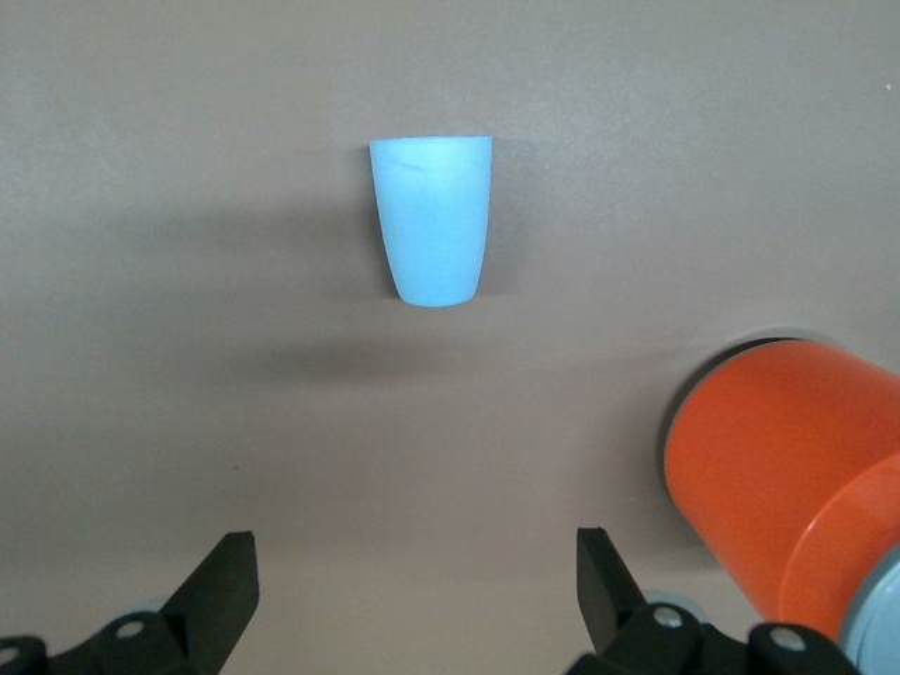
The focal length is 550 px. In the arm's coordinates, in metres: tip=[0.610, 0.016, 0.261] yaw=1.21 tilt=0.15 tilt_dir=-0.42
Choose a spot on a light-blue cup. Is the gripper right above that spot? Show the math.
Light-blue cup: pixel (432, 179)
Spot straight below the gripper: (438, 328)
Error right in the image ≈ 0.001 m
Error up in the image ≈ 0.107 m
Image right, in the arm's axes = (cos(yaw), sin(yaw)) = (cos(1.21), sin(1.21)) = (0.353, 0.936)
Image up, in the arm's axes = (-sin(yaw), cos(yaw)) = (-0.936, 0.353)
Move = error right · image right + error up · image up = 0.001 · (0.353, 0.936) + 0.107 · (-0.936, 0.353) = (-0.100, 0.039) m
Goal = tip + move = (0.610, 0.016) + (-0.100, 0.039) = (0.510, 0.055) m
Distance to move = √((-0.100)² + 0.039²) = 0.107 m
Lined up (within 0.02 m)? 0.107 ≥ 0.02, so no
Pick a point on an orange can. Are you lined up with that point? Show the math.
Orange can: pixel (782, 439)
Spot straight below the gripper: (438, 328)
Error right in the image ≈ 0.207 m
Error up in the image ≈ -0.044 m
Image right, in the arm's axes = (cos(yaw), sin(yaw)) = (cos(1.21), sin(1.21)) = (0.353, 0.936)
Image up, in the arm's axes = (-sin(yaw), cos(yaw)) = (-0.936, 0.353)
Move = error right · image right + error up · image up = 0.207 · (0.353, 0.936) + (-0.044) · (-0.936, 0.353) = (0.114, 0.178) m
Goal = tip + move = (0.610, 0.016) + (0.114, 0.178) = (0.724, 0.194) m
Distance to move = √(0.114² + 0.178²) = 0.211 m
Lined up (within 0.02 m)? 0.211 ≥ 0.02, so no
